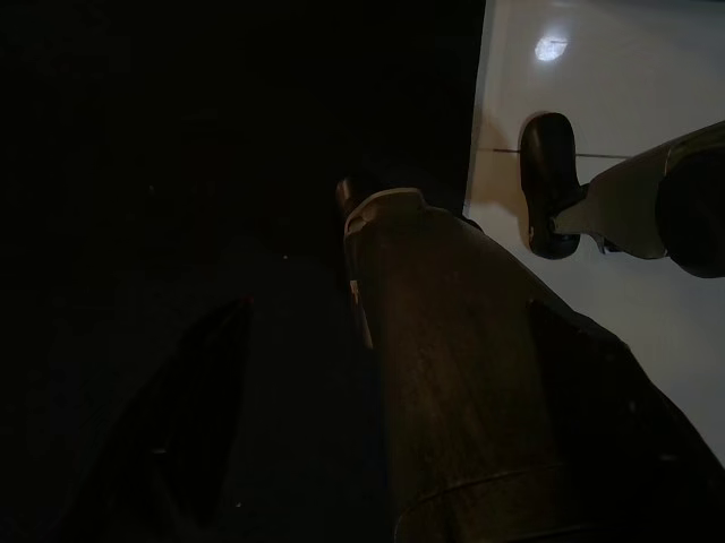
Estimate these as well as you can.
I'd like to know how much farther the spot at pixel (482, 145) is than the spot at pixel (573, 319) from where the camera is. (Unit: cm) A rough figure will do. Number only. 46
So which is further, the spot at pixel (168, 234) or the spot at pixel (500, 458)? spot at pixel (168, 234)
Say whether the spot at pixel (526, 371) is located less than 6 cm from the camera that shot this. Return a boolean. False
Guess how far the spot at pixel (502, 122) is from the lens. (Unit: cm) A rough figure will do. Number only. 54
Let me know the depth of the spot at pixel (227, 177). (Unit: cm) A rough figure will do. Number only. 50
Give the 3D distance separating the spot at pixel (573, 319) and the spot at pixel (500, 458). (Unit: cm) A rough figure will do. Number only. 3
